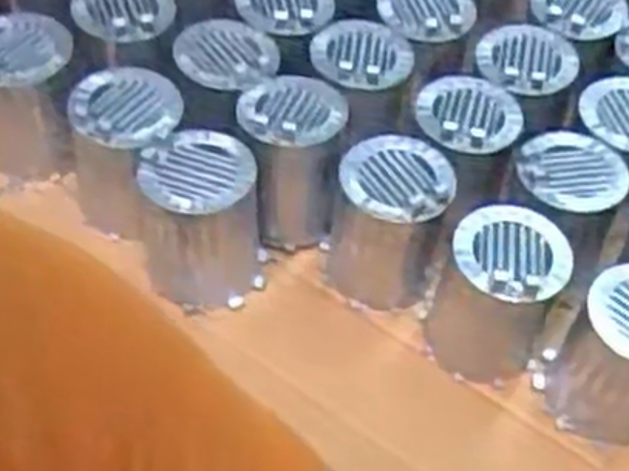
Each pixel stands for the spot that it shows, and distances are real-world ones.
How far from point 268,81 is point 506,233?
0.23 meters

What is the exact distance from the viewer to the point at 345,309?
0.88 meters

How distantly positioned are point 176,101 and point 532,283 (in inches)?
12.27

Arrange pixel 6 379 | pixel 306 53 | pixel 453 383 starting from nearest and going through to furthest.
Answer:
1. pixel 6 379
2. pixel 453 383
3. pixel 306 53

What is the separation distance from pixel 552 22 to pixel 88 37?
1.333ft

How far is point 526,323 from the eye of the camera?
0.84m

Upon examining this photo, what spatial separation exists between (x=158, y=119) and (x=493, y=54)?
11.93 inches

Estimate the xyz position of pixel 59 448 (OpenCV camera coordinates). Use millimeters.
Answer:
(-57, 48, 243)

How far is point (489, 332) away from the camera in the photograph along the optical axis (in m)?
0.86

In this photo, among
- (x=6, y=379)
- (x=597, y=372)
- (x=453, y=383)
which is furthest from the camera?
(x=453, y=383)

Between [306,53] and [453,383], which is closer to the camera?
[453,383]

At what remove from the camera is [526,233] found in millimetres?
806

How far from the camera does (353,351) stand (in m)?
0.88

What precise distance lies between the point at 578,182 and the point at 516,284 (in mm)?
119

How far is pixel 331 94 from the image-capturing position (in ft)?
2.93

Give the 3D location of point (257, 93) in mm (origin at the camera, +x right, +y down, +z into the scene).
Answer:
(-46, -114, 887)

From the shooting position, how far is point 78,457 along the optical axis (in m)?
0.25

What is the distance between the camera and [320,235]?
0.92 metres

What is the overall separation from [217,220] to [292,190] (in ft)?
0.34

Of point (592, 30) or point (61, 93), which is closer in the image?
point (61, 93)

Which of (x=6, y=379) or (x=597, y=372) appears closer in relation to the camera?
(x=6, y=379)

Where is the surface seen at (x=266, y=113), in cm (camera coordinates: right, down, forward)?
(-3.7, -9.5, 86.0)

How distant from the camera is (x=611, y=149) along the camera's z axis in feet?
2.87
